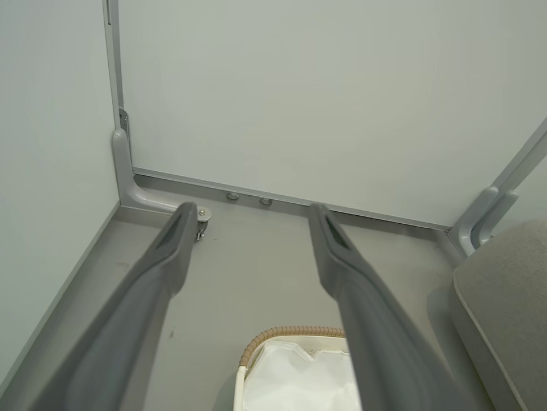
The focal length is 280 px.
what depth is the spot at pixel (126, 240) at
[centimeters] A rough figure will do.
62 cm
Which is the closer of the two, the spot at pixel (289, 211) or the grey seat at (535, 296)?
The grey seat at (535, 296)
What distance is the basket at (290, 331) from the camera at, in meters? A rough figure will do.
0.41 m
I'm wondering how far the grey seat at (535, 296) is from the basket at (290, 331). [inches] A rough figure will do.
16 in
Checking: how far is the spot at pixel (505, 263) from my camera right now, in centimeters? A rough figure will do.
53 cm
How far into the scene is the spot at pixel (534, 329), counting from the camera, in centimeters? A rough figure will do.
46 cm
